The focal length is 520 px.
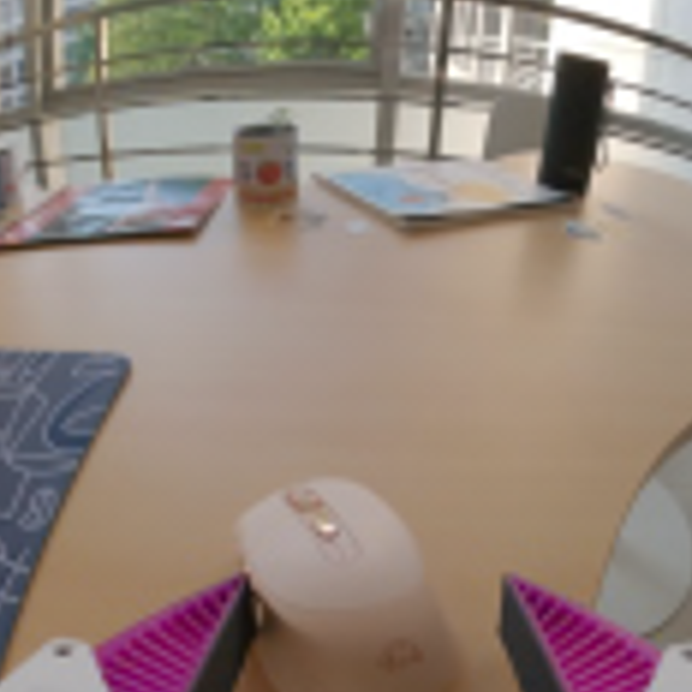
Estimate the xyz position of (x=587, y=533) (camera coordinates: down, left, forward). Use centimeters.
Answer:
(9.0, -11.8, 22.4)

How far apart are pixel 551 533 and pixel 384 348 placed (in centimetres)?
16.8

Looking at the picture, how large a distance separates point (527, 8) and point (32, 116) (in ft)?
6.852

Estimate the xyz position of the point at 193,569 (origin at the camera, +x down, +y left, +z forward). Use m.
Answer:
(0.096, 0.068, 0.208)

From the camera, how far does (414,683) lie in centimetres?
14.7

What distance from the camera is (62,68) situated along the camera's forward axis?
6.006 feet

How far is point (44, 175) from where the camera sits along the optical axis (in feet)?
6.742

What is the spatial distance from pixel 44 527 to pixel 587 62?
78.7 centimetres

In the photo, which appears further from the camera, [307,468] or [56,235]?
[56,235]

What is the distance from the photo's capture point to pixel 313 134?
6.222 feet

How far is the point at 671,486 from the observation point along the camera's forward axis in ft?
4.203

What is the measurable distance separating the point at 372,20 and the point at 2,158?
1.503 m

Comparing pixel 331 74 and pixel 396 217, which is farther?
pixel 331 74

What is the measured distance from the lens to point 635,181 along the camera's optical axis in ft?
2.706

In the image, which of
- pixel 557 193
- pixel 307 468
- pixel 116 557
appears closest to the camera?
pixel 116 557

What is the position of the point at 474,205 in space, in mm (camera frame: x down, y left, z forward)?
(-161, -143, 565)

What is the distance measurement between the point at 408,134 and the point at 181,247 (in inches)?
62.39

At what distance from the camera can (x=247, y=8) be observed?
166.3cm

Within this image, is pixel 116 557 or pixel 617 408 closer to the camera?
pixel 116 557

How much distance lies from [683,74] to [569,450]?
2.297 meters

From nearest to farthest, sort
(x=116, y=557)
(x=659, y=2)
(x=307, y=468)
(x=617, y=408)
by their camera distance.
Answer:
(x=116, y=557)
(x=307, y=468)
(x=617, y=408)
(x=659, y=2)

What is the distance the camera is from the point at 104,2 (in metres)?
1.647

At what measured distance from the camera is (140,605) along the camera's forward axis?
0.625 feet
